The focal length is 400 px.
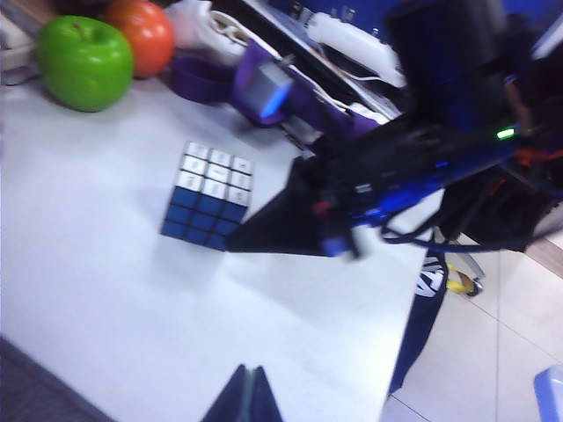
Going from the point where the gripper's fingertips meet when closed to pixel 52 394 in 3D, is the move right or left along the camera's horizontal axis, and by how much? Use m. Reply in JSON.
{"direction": "left", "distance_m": 0.111}

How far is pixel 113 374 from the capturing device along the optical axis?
0.238m

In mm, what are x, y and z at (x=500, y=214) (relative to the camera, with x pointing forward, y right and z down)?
(1280, 673, 9)

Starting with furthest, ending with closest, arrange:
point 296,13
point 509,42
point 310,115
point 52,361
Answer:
point 296,13 → point 310,115 → point 52,361 → point 509,42

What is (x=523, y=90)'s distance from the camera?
221 millimetres

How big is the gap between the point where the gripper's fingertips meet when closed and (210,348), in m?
0.193

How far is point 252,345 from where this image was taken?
288 millimetres

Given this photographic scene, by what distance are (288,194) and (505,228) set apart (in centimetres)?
124.7

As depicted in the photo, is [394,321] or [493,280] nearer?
[394,321]

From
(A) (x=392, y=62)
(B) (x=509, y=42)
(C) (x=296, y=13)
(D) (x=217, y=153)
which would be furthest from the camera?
(C) (x=296, y=13)

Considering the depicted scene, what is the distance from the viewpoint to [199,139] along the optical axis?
0.415m

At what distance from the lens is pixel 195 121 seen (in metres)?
0.432

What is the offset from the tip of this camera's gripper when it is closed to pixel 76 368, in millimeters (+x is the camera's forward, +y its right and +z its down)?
(137, -114, 53)

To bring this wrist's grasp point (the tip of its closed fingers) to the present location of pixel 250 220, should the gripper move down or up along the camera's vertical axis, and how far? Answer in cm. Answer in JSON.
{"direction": "up", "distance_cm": 3.2}

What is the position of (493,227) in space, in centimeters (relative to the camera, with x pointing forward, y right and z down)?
(130.5, 66.4, 4.9)

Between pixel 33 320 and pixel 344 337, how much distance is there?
220mm

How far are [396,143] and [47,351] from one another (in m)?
0.239

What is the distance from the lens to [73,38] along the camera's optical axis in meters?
0.328

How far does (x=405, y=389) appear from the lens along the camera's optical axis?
1.291 metres

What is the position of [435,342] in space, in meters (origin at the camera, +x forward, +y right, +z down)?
(1.479, 0.538, 0.481)

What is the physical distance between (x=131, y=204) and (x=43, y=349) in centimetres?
12.8

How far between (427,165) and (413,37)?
73 millimetres

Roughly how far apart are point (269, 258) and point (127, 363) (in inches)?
5.60

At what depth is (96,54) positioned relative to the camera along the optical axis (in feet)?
1.097

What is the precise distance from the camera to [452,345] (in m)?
1.505

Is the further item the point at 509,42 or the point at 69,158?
the point at 69,158

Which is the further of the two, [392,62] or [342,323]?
[392,62]
